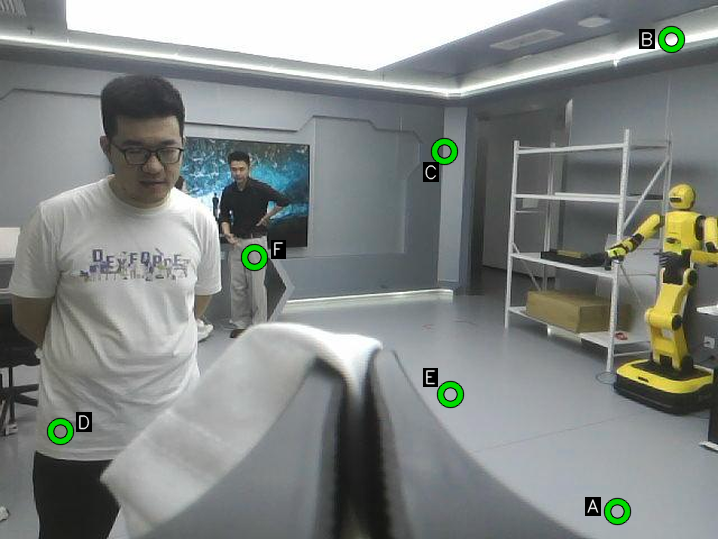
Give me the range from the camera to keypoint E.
about 381 cm
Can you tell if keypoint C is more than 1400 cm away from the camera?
no
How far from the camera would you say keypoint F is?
about 487 cm
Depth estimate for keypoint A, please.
about 252 cm
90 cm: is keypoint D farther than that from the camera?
yes
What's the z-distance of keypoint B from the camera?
about 446 cm
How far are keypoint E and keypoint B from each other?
about 331 cm
